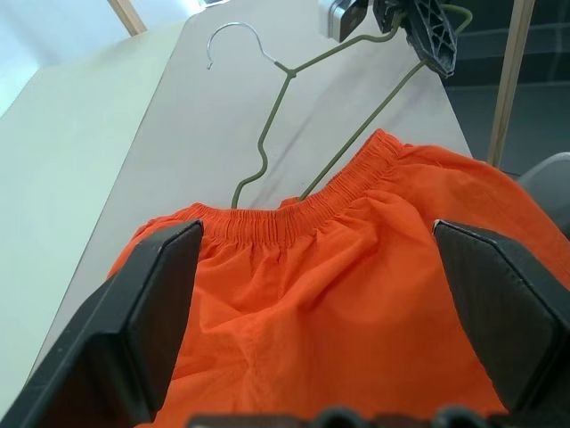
front-most of the spot at (298, 223), the spot at (118, 180)	the spot at (298, 223)
farther from lens, the spot at (273, 250) or the spot at (538, 312)	the spot at (273, 250)
the spot at (509, 218) depth value	223 mm
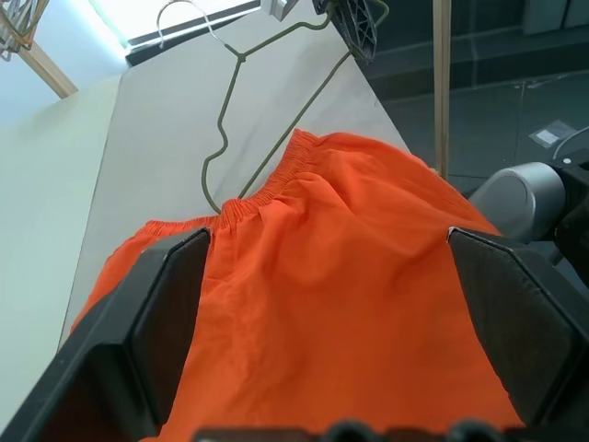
front-most of the spot at (512, 199), the spot at (394, 243)	the spot at (394, 243)
farther from lens, the spot at (93, 233) or the spot at (326, 213)	the spot at (93, 233)
the spot at (452, 212) depth value	287 mm
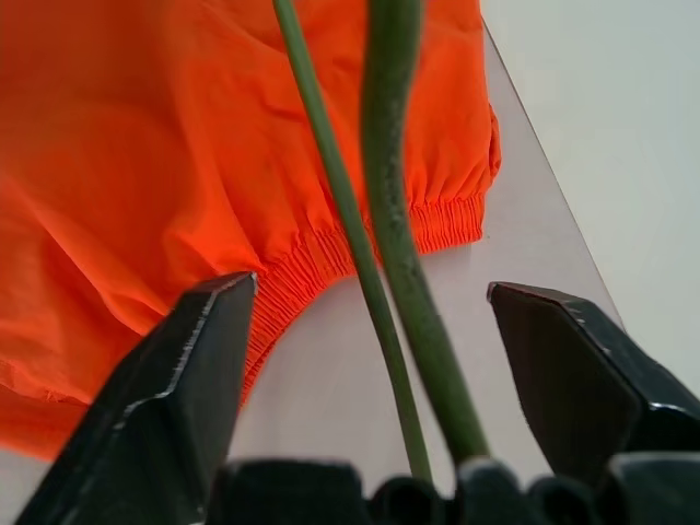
front-most of the spot at (249, 83), the spot at (637, 396)	the spot at (637, 396)
the spot at (514, 357) depth value	90 mm
